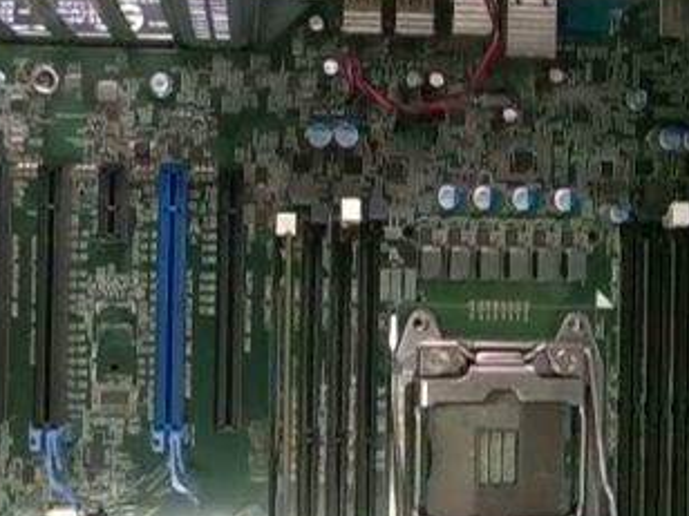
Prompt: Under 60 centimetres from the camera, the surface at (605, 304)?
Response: Yes

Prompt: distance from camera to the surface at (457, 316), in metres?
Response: ~0.320 metres

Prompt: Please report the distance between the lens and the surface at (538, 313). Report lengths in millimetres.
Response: ~324 millimetres

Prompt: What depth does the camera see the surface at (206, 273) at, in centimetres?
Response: ~31.0 centimetres

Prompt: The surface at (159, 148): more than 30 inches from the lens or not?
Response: No

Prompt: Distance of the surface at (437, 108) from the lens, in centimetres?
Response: ~31.1 centimetres

